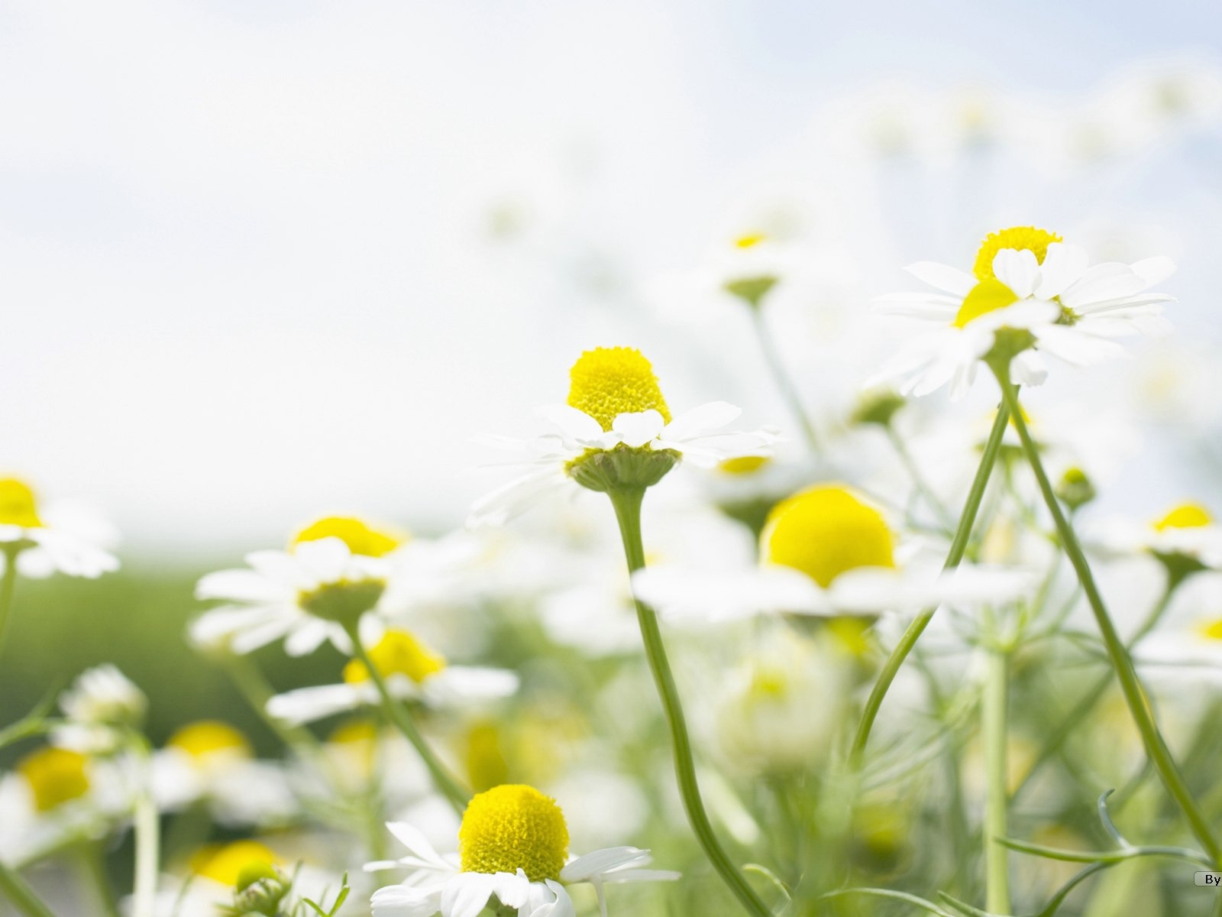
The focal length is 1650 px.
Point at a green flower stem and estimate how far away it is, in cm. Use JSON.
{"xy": [928, 613], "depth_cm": 10.2}
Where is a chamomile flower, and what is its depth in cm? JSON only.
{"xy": [820, 568], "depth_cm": 10.5}
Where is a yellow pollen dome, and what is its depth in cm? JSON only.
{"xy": [826, 535], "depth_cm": 10.6}
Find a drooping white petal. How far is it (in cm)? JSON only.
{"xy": [604, 862], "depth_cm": 12.0}
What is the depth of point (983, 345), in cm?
10.5
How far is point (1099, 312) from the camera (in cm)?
11.6
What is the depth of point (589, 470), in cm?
11.8
